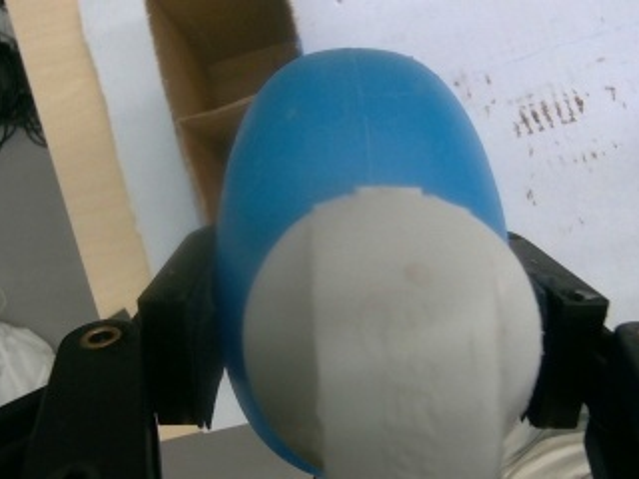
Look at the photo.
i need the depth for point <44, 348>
47.8 inches.
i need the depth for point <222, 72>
17.8 inches.
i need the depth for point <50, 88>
19.4 inches.
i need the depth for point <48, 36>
19.2 inches.
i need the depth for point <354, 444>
2.1 inches.
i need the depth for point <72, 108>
19.3 inches.
